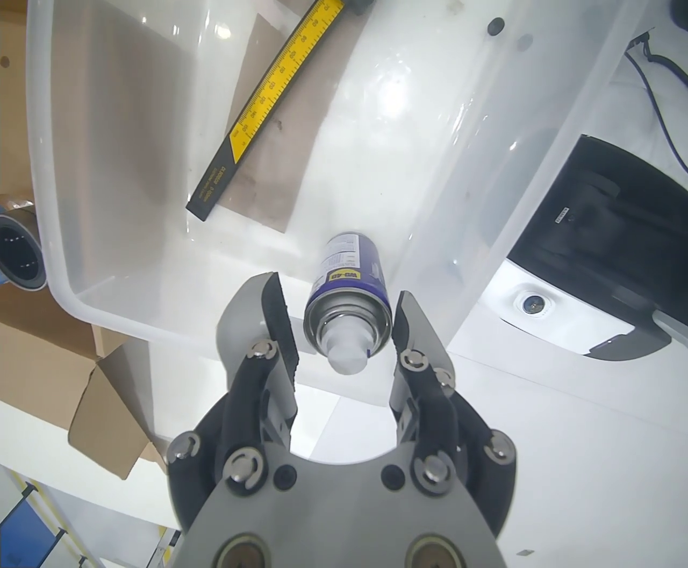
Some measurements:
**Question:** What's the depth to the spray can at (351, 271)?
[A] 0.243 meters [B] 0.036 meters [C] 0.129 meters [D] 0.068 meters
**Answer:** C

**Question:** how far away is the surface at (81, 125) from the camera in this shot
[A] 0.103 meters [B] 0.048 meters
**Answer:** A

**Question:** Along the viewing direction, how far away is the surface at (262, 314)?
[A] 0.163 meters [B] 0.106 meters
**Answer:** B

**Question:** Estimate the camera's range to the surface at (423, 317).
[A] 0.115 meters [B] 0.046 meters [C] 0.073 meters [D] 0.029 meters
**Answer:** A

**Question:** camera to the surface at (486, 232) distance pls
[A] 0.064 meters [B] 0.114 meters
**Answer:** B

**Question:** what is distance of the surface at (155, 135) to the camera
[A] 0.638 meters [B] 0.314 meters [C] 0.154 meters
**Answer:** C

